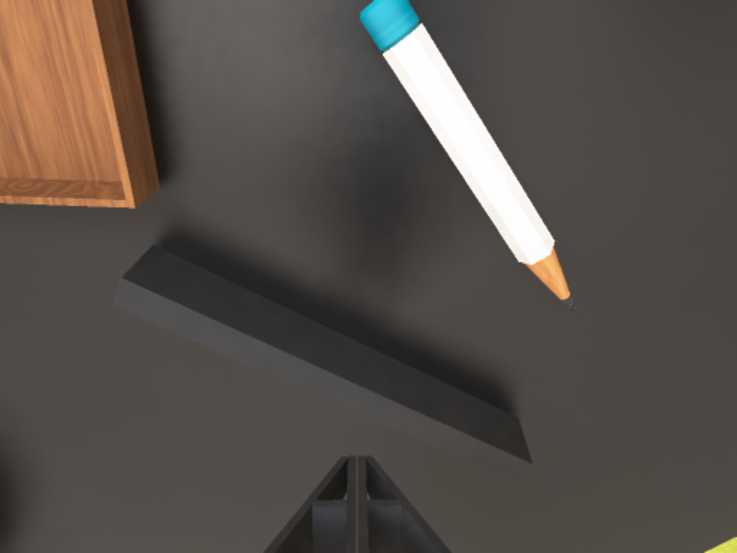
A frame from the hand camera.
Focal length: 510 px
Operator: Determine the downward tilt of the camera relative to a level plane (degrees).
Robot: 61 degrees
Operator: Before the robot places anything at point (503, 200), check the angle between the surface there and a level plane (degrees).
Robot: 1 degree
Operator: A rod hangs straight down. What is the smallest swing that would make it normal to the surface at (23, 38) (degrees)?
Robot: 0 degrees
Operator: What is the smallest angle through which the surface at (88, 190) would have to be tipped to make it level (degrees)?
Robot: 90 degrees
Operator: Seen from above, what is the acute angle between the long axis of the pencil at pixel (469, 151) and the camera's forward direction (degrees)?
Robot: 40 degrees
